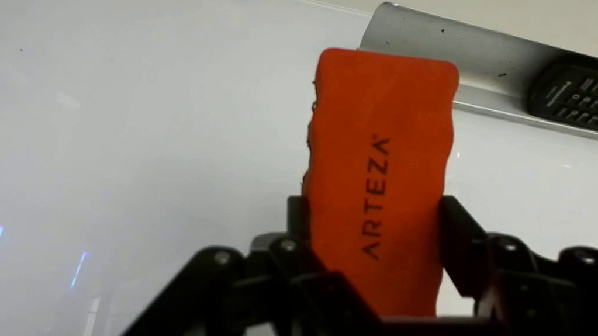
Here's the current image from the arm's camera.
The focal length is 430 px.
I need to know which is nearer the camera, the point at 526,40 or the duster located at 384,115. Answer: The duster located at 384,115.
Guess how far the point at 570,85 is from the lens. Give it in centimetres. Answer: Close to 35.6 cm.
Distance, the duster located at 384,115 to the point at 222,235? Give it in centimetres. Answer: Roughly 15.3 cm in a straight line.
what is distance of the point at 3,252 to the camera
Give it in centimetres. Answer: The point at 3,252 sits about 23.2 cm away.
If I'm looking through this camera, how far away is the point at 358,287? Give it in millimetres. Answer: Around 152 mm.
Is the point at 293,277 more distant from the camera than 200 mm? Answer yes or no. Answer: no
